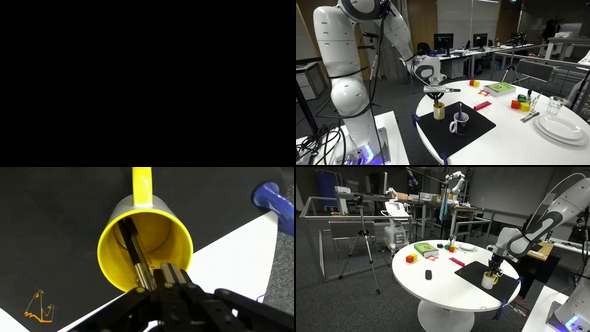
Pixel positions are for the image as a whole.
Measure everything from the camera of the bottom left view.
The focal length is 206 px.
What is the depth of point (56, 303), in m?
0.333
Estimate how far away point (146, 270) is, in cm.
17.2
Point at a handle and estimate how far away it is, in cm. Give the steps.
Location: (142, 181)
Opposite edges: (132, 181), (152, 180)
Span in the image = sqrt((152 - 132)**2 + (181 - 180)**2) = 20 px
Physical span ~ 1.6 cm
Depth = focal length * physical span / span in the image = 206 * 1.6 / 20 = 16.5 cm
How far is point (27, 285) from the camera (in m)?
0.319
